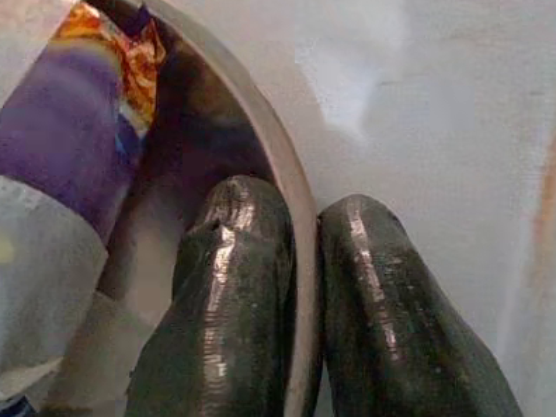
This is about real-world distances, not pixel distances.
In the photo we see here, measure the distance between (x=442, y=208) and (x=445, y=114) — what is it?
2.3 cm

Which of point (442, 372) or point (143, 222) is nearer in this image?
point (442, 372)

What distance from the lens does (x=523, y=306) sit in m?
0.101

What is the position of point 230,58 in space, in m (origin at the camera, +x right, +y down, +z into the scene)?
(-0.010, -0.032, 0.119)

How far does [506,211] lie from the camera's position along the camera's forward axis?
111 millimetres

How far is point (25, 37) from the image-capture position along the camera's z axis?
0.107 m

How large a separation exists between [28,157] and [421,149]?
78 mm

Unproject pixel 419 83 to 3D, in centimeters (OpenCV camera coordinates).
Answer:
(3.2, -2.9, 13.1)

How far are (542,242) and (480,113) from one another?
32 millimetres

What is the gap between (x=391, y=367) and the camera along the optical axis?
0.207 ft

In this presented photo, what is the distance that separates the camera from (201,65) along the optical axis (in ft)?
0.392

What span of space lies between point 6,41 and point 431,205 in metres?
0.089

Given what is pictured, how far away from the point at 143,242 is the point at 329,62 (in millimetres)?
63

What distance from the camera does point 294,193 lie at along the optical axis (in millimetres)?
96

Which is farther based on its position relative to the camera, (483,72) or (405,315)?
(483,72)

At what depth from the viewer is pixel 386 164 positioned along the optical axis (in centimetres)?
12.2

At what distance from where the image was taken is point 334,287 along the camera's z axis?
77 mm

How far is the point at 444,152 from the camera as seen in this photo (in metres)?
0.120

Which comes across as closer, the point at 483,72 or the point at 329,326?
the point at 329,326

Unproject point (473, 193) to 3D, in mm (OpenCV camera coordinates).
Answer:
(39, -3, 114)

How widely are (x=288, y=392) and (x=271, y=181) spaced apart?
0.120 ft
